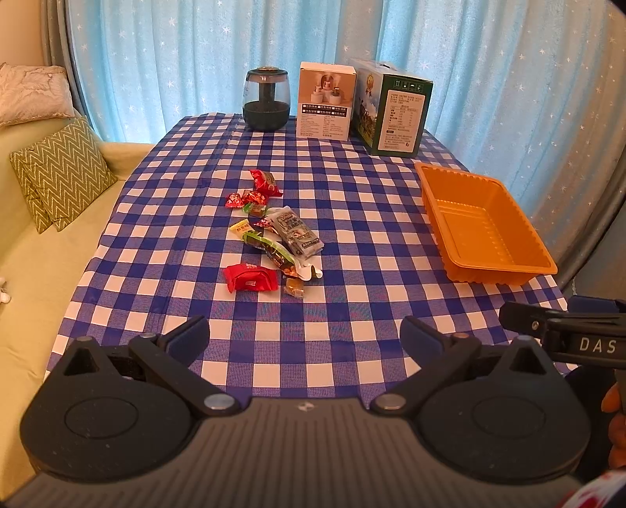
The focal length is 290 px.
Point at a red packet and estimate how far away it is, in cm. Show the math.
Position in the image: (244, 276)
Edge pixels: (225, 278), (276, 276)
Size in the image = √((276 − 225)² + (278 − 276)²) = 51 px
Physical size ≈ 6.4 cm
Distance = focal length × physical size / size in the image = 290 × 6.4 / 51 = 36.4 cm
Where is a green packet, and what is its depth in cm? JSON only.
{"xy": [290, 265], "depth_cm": 37.3}
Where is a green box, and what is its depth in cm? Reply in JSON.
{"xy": [392, 99], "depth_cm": 56.4}
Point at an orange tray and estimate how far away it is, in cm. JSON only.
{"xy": [488, 242], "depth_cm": 47.0}
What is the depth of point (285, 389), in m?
0.276
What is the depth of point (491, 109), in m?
0.779
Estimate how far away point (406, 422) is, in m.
0.052
